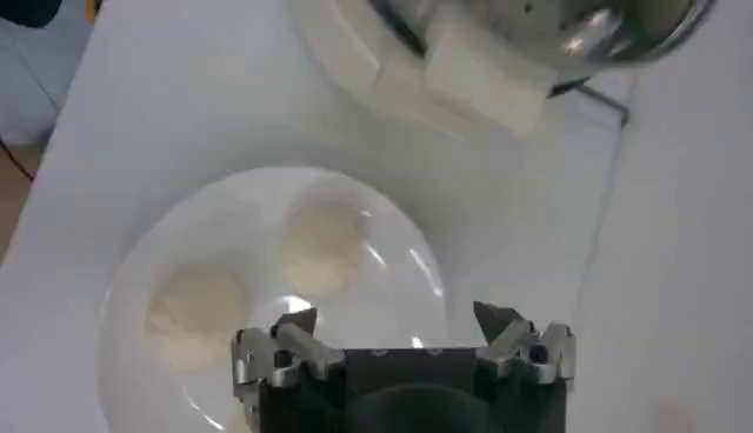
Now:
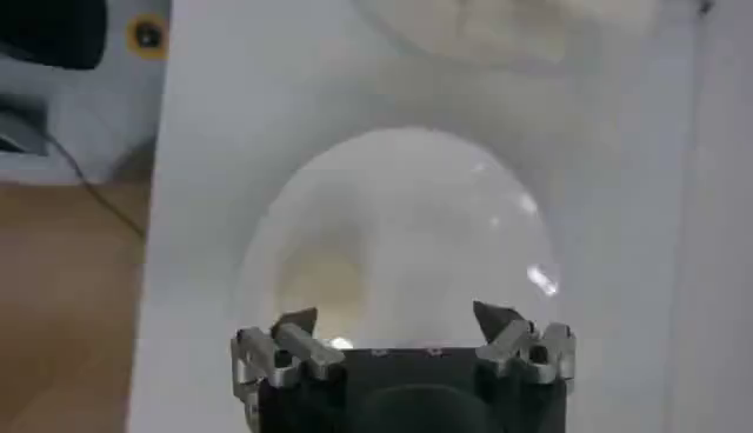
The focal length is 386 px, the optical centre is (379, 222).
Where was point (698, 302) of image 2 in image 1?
[578, 385]
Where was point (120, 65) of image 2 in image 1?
[78, 33]
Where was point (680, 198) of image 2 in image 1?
[581, 284]
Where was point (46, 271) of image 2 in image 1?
out of view
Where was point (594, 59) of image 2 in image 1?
[523, 141]
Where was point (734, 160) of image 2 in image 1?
[628, 259]
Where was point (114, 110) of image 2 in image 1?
[60, 76]
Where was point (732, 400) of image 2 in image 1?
out of view
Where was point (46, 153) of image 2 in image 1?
out of view
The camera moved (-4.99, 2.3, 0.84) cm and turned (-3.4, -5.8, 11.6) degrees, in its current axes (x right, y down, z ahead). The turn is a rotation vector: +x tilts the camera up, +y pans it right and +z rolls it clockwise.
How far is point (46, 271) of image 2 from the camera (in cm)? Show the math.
In image 1: out of view, so can't triangulate
Estimated depth: about 90.9 cm
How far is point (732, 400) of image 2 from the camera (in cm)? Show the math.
In image 1: out of view, so can't triangulate
Estimated depth: about 42.9 cm
